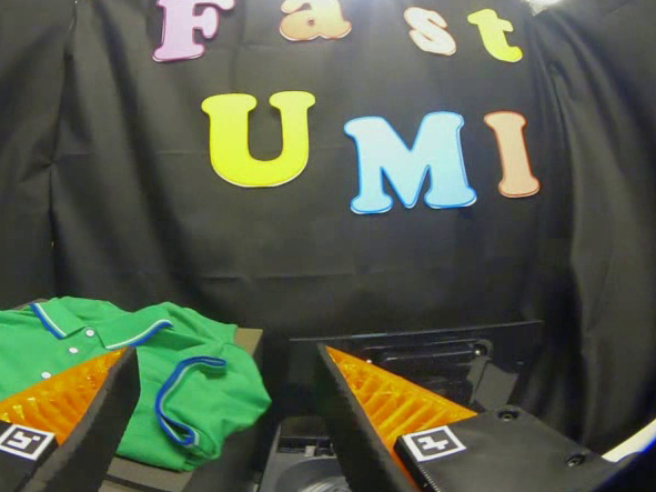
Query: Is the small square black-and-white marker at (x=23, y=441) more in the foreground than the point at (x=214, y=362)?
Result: yep
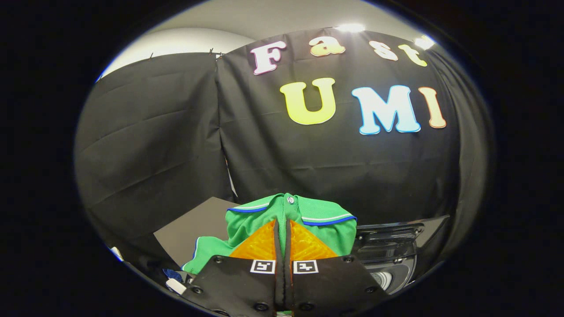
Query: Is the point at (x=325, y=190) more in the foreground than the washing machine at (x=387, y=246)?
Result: nope
